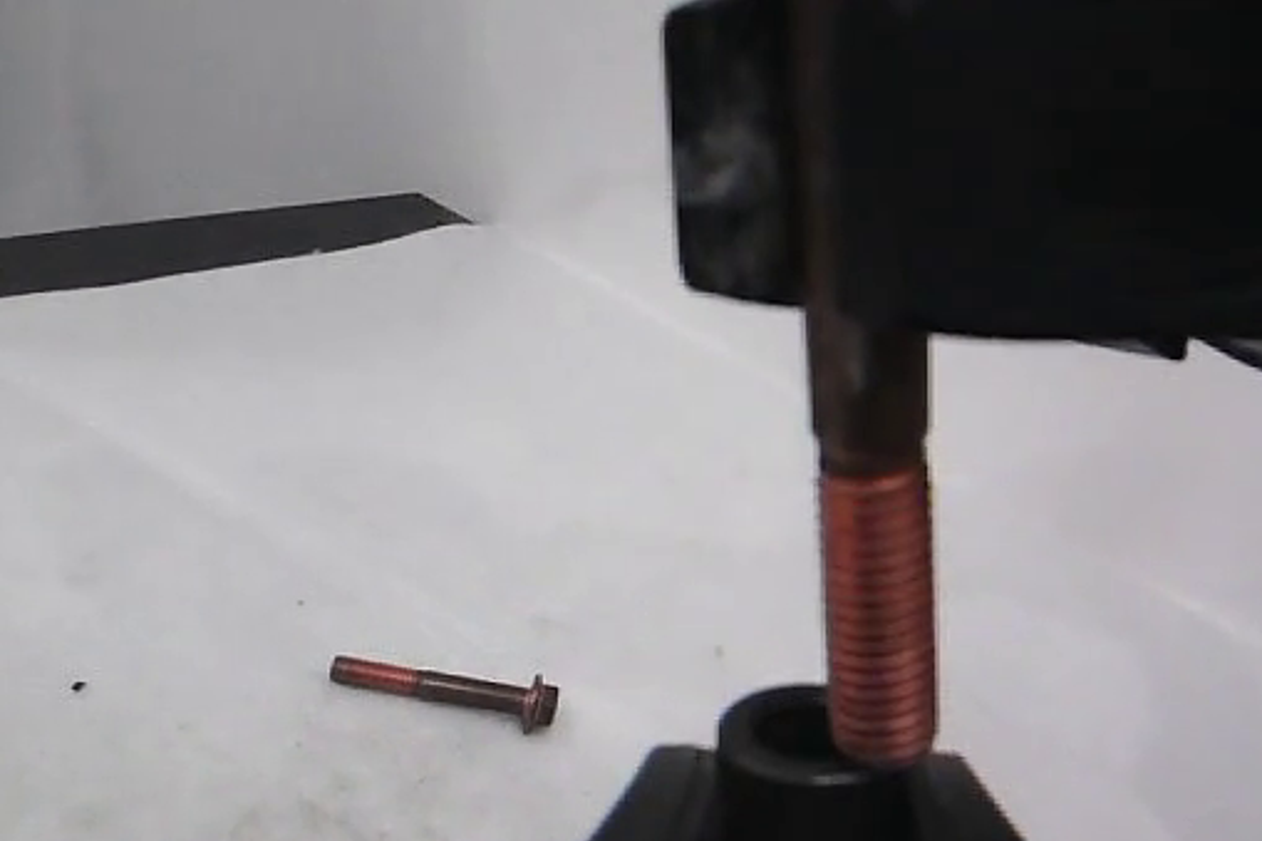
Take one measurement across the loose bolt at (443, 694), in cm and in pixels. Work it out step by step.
Real size ≈ 7.1 cm
Edges: (336, 683), (555, 707)
Size in pixels = √((555 - 336)² + (707 - 683)²) = 220 px
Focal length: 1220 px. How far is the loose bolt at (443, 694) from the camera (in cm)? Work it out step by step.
Distance = focal length · real size / size in pixels = 1220 · 7.1 / 220 = 39.4 cm
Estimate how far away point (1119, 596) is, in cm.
69.8
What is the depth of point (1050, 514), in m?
0.734
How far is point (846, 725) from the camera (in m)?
0.104
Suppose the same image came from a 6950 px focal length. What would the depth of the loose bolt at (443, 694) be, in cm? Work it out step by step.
Distance = focal length · real size / size in pixels = 6950 · 7.1 / 220 = 224.3 cm
